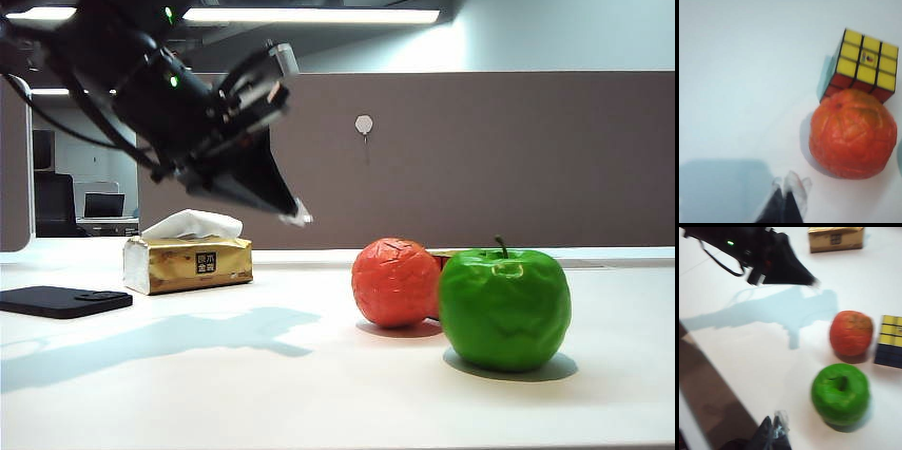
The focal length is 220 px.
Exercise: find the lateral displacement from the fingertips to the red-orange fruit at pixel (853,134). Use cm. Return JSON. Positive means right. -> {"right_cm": 4.4}
